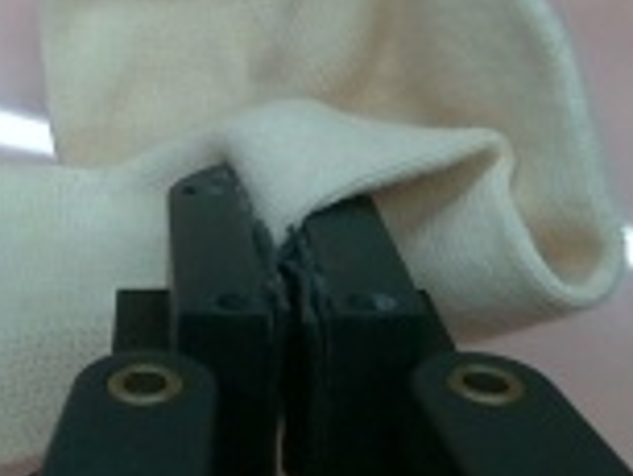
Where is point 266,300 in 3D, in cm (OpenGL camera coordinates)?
(-0.5, -0.6, -8.2)

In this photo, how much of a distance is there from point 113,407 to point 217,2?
0.267 feet

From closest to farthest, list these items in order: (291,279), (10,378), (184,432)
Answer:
1. (184,432)
2. (291,279)
3. (10,378)

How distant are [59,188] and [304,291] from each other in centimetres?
5.0

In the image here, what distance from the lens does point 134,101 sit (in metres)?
0.135

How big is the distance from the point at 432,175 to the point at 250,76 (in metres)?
0.041

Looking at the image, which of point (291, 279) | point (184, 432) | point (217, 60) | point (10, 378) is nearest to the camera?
point (184, 432)

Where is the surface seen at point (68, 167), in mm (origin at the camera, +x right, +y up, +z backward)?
(-38, 11, -133)

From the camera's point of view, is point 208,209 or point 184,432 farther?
point 208,209

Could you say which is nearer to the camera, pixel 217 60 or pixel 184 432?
pixel 184 432

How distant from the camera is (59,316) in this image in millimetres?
114

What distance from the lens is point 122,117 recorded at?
13.5 centimetres

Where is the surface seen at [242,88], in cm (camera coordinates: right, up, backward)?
(-1.2, 2.3, -13.6)

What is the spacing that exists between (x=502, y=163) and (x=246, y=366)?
40mm

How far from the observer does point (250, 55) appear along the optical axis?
0.135 metres

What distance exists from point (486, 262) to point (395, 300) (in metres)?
0.021

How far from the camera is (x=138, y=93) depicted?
0.443 ft

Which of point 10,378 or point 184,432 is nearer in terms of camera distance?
point 184,432

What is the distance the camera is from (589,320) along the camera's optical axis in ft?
0.472

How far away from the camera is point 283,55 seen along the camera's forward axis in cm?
13.3

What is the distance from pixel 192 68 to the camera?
0.442 feet

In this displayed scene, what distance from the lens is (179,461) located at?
63 mm

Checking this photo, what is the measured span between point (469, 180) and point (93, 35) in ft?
0.204
